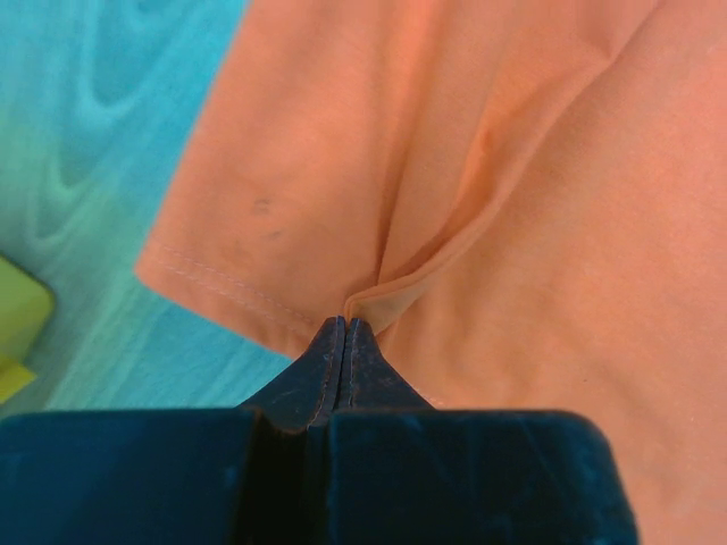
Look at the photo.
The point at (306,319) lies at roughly 6.7 in from the camera.
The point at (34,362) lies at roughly 7.9 in from the camera.
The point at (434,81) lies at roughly 5.2 in from the camera.
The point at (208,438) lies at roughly 1.3 in from the camera.
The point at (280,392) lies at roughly 3.3 in from the camera.
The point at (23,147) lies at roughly 6.3 in from the camera.
